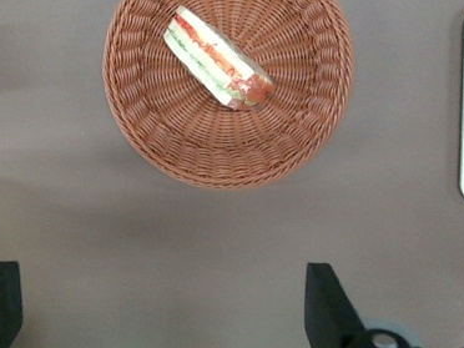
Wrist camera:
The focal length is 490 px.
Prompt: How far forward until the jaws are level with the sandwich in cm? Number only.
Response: 36.7

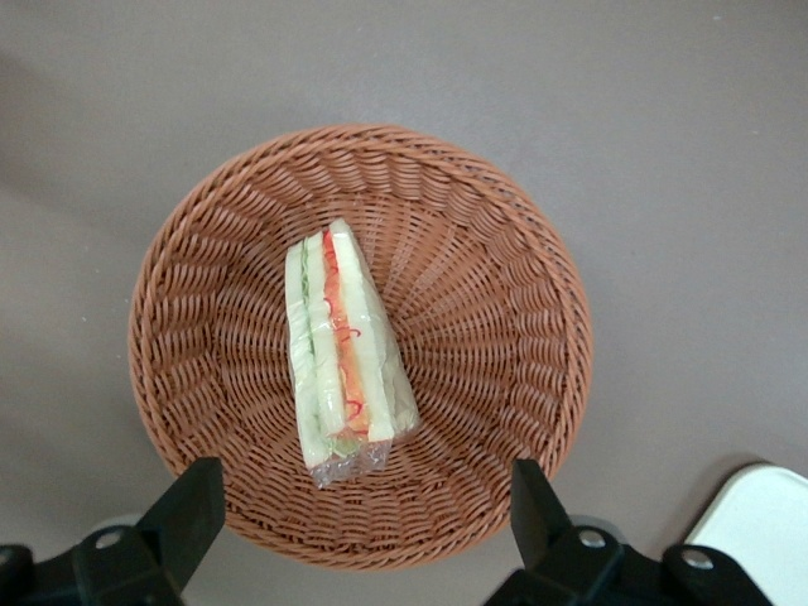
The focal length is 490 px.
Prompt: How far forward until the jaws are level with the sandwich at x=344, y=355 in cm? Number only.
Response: 9.9

